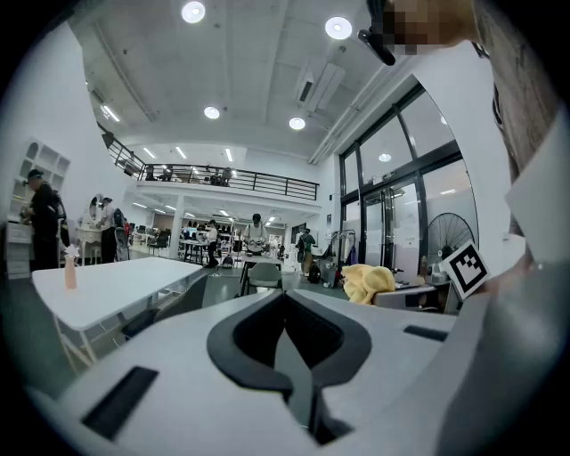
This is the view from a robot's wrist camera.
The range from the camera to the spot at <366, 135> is 331.6 centimetres.
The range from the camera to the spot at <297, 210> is 538.7 centimetres.
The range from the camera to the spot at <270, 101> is 371.8 centimetres.
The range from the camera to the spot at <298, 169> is 561.8 centimetres.
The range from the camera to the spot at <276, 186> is 534.8 centimetres.
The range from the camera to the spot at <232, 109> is 396.9 centimetres.
